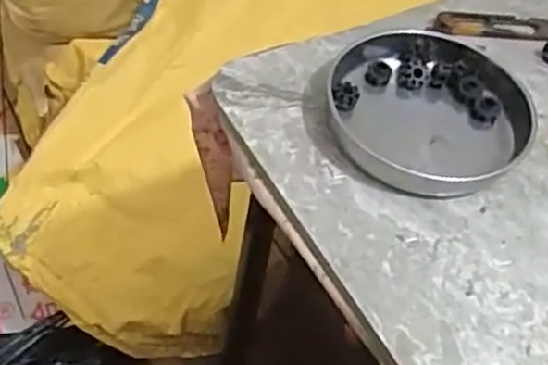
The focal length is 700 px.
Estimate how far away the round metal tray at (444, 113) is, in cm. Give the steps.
Opposite edges: (326, 111), (534, 111)
Real size ≈ 14.6 cm
Apparent size = 534 - 326 = 208 px
Distance from the camera = focal length * real size / apparent size = 700 * 14.6 / 208 = 49.1 cm
